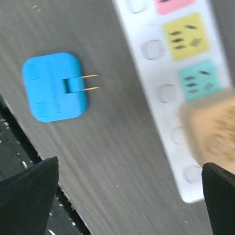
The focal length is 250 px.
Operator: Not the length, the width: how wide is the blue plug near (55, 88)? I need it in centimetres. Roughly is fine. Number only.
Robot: 6
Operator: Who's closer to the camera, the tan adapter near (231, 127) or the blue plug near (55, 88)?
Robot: tan adapter
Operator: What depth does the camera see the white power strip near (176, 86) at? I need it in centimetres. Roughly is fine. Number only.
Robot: 23
